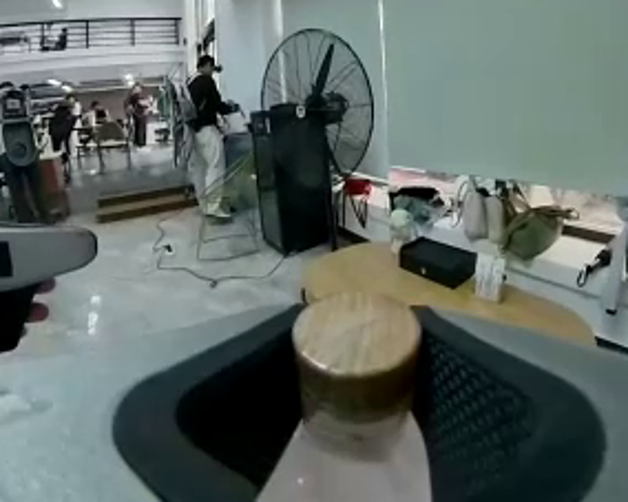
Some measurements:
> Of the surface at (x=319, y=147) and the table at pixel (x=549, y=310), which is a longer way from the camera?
surface at (x=319, y=147)
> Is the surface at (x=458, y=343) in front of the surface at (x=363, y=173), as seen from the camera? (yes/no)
yes
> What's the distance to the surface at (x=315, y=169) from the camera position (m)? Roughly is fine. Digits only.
1.6
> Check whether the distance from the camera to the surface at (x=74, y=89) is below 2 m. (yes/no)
no
